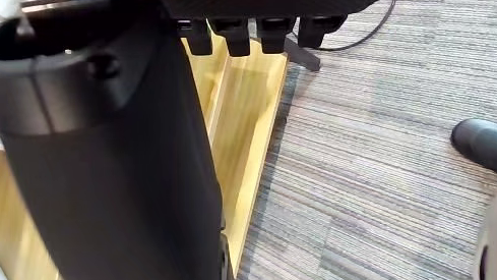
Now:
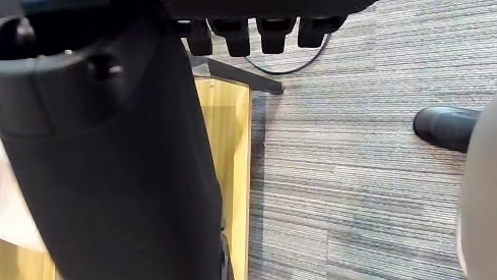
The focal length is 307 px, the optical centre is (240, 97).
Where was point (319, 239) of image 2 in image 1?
[322, 223]
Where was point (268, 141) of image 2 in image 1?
[292, 116]
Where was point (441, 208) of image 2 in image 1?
[457, 222]
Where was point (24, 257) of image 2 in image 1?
hidden
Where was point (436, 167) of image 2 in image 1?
[463, 181]
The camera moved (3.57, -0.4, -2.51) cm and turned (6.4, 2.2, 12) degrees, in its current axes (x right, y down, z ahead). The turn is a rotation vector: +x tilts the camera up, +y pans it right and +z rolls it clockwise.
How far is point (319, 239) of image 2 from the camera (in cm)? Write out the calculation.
Match in image 1: (322, 223)
Lens distortion: small
With the camera's turn undone = (322, 223) rotated by (-6.4, -2.2, -12) degrees = (342, 243)
Shift in x = 342 - 319 = 23 px
Pixels from centre = 342 - 240 = 102 px
Depth = (focal length * move right - pixels from centre * move ahead) / shift = (307 * 3.57 - 102 * (-2.51)) / 23 = (1095.99 - (-256.02)) / 23 = 1352.01 / 23 = 58.8 cm
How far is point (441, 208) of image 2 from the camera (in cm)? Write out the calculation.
Match in image 1: (457, 222)
Lens distortion: small
With the camera's turn undone = (457, 222) rotated by (-6.4, -2.2, -12) degrees = (474, 211)
Shift in x = 474 - 441 = 33 px
Pixels from centre = 474 - 240 = 234 px
Depth = (focal length * move right - pixels from centre * move ahead) / shift = (307 * 3.57 - 234 * (-2.51)) / 33 = (1095.99 - (-587.34)) / 33 = 1683.33 / 33 = 51.0 cm
